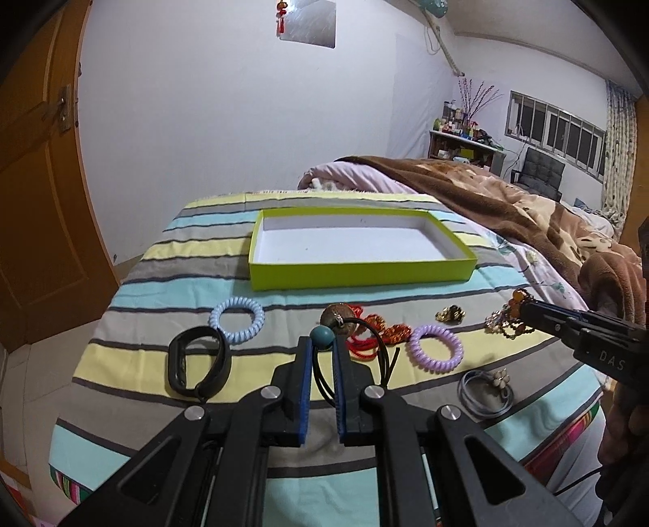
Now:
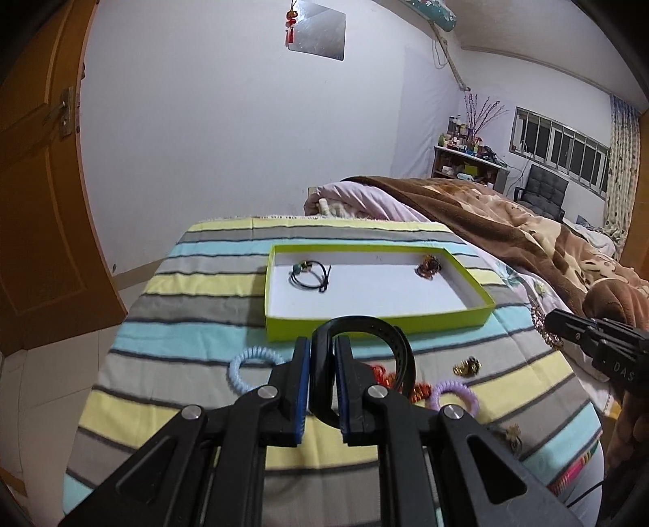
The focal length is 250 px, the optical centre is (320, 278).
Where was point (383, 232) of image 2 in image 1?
[370, 202]
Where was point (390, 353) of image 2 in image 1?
[370, 301]
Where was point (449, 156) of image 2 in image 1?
[444, 140]
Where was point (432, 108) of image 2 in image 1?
[426, 93]
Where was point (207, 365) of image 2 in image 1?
[196, 312]
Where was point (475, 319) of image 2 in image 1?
[459, 273]
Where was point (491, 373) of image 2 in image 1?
[476, 324]
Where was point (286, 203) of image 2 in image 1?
[282, 189]
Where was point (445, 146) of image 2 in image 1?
[440, 130]
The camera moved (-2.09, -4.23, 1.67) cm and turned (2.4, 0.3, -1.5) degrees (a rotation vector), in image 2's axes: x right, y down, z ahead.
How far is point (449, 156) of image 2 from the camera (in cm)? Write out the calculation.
Match in image 1: (444, 140)
Lens distortion: too large to triangulate
Depth ≈ 210.1 cm
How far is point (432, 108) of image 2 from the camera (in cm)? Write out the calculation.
Match in image 1: (426, 93)
Lens distortion: too large to triangulate
Depth ≈ 175.6 cm
